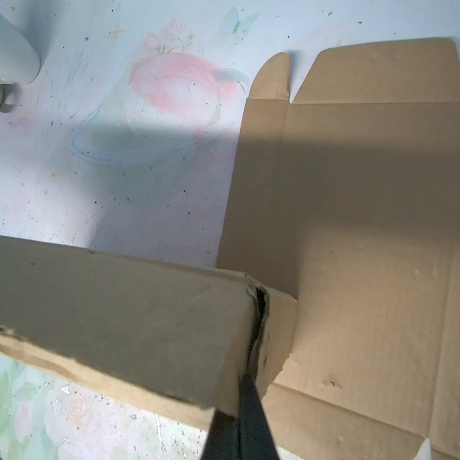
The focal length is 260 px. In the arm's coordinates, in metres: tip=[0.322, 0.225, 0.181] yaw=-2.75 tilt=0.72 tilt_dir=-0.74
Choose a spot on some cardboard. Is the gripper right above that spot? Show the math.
Cardboard: pixel (411, 208)
Going straight down, the gripper lands at: (232, 389)
Offset right in the picture ≈ 0.108 m
Offset up in the picture ≈ 0.099 m
Picture right, in the arm's axes = (cos(yaw), sin(yaw)) = (cos(-2.75), sin(-2.75)) = (-0.924, -0.382)
Picture up, in the arm's axes = (-sin(yaw), cos(yaw)) = (0.382, -0.924)
Move = offset right × picture right + offset up × picture up = 0.108 × (-0.924, -0.382) + 0.099 × (0.382, -0.924) = (-0.062, -0.133) m
Target = tip + move = (0.322, 0.225) + (-0.062, -0.133) = (0.260, 0.092) m
Length of the move = √((-0.062)² + (-0.133)²) = 0.147 m
Lined up (within 0.02 m)? 0.147 ≥ 0.02, so no
